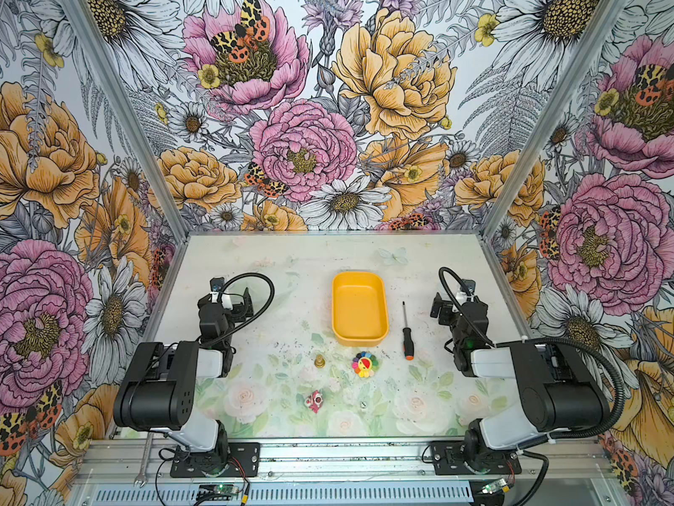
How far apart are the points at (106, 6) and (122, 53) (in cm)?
9.5
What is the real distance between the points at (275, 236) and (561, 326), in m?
0.961
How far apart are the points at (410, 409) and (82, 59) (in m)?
1.176
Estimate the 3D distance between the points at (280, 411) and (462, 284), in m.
0.561
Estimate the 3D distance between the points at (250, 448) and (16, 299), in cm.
57.3
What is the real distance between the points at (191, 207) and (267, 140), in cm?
40.8
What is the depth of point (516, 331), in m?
0.993
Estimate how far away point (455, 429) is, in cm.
80.1
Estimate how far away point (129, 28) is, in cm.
76.9
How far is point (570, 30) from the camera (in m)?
0.778
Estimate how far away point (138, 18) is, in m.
0.755
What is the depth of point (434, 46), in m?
0.804
